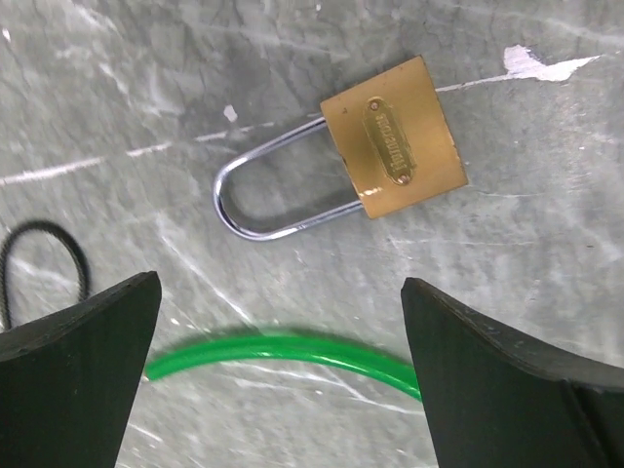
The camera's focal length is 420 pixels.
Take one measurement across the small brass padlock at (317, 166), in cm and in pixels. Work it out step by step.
Actual span ≈ 11.7 cm
Endpoints: (215, 204), (445, 119)
Apparent span = √((445 - 215)² + (204 - 119)²) = 245 px
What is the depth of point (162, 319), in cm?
25.4
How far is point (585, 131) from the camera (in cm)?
17.3
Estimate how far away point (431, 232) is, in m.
0.202
